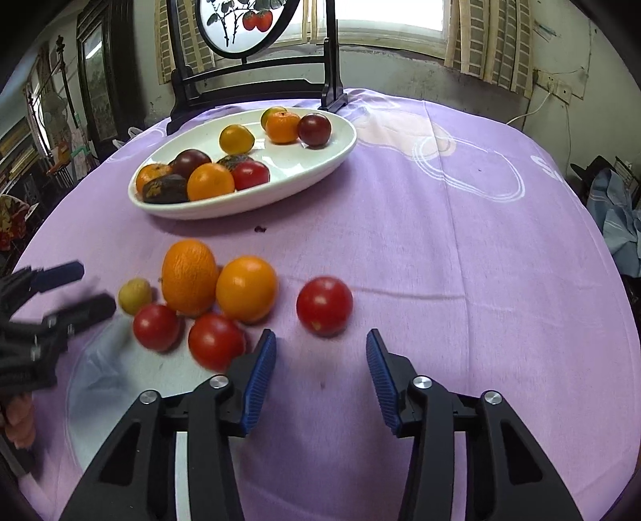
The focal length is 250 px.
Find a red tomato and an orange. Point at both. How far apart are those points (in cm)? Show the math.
Red tomato: pixel (323, 303), depth ~ 11.6 cm
Orange: pixel (248, 283), depth ~ 12.0 cm
Gap across the image ~ 3.9 cm
Depth gap = 12.0 - 11.6 = 0.4 cm
Distance = sqrt(gap across the image**2 + depth gap**2) = sqrt(3.9**2 + 0.4**2) = 3.9 cm
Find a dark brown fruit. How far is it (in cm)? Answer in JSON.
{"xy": [168, 188], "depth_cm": 16.0}
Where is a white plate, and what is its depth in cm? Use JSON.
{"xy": [295, 165], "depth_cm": 23.3}
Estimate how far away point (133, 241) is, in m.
0.184
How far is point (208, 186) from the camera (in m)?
0.154
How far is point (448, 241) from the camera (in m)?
0.167
